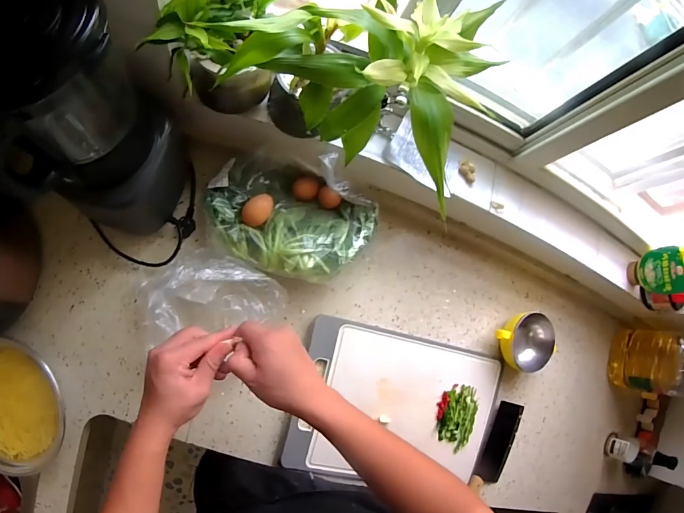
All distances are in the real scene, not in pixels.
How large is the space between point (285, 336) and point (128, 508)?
0.262 metres

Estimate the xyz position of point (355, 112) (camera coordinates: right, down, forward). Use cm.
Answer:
(1.6, -13.1, 36.0)

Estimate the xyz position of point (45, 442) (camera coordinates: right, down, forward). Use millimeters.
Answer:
(-508, 323, 526)

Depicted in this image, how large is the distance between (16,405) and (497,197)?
3.086 feet

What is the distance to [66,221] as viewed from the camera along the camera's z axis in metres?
0.657

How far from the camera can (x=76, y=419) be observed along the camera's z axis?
1.921 ft

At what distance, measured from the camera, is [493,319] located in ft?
2.726

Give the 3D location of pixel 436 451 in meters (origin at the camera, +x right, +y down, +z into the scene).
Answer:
(0.205, 0.379, 0.745)

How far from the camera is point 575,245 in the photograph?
0.749 meters

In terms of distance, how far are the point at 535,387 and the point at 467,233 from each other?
1.294 ft

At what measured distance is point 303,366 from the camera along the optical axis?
42.9cm

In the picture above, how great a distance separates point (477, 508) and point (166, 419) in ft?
1.169

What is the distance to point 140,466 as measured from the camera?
0.357m

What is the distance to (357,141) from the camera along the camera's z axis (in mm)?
454

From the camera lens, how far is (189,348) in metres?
0.417

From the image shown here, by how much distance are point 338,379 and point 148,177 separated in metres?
0.464

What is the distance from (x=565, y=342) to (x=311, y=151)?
726mm

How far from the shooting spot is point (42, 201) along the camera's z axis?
0.638 m
